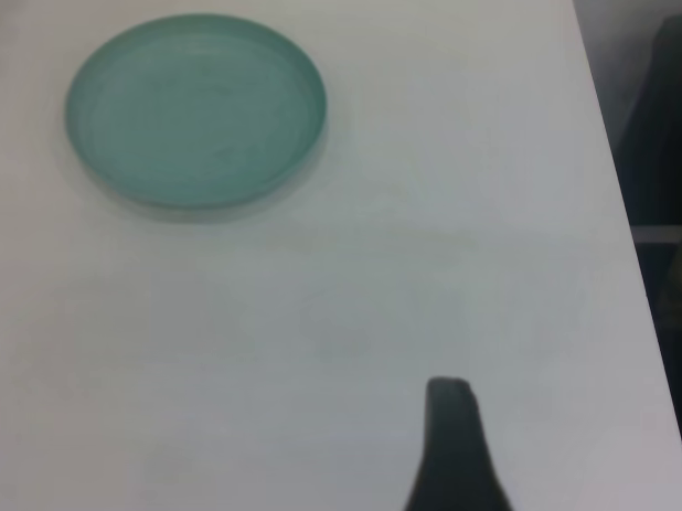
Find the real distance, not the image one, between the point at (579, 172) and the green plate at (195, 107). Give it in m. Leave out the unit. 0.321
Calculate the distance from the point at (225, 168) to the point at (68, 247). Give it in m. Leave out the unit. 0.131
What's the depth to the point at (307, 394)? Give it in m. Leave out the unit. 0.442
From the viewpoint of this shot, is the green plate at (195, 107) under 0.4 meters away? no
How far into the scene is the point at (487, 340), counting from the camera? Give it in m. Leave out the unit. 0.473
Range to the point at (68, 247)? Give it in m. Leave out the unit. 0.484
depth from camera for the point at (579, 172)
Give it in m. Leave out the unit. 0.557
